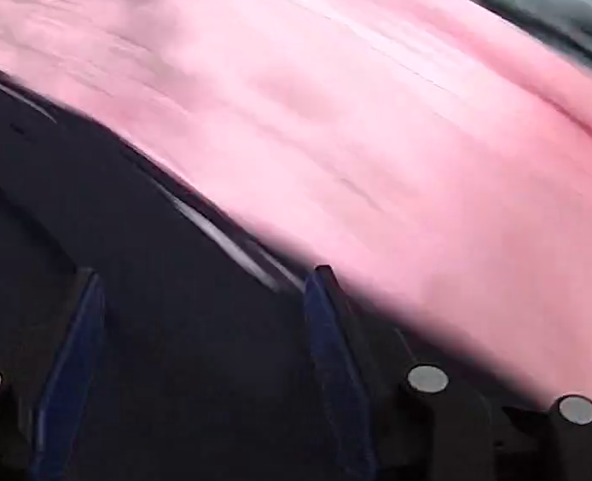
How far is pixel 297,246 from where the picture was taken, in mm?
Approximately 302 mm.
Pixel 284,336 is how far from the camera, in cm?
Somewhere near 28.2 cm.
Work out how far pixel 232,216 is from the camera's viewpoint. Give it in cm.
Around 31.1 cm.
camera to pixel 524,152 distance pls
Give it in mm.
Close to 298 mm.
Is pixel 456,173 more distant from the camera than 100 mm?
yes
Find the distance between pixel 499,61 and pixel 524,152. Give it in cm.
It comes to 6.1 cm.
